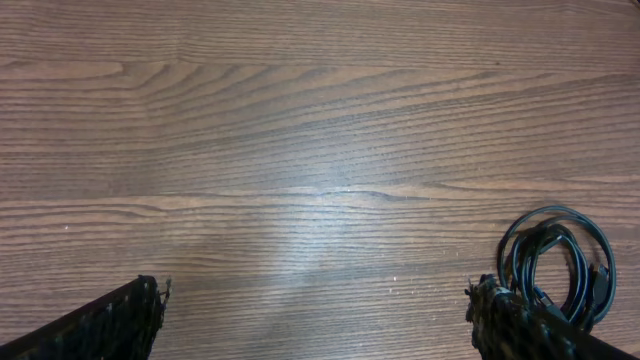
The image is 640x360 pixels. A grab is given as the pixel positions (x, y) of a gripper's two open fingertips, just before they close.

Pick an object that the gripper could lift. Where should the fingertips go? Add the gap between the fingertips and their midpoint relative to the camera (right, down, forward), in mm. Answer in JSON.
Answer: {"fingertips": [[498, 226], [551, 271]], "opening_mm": 65, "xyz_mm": [191, 64, 302]}

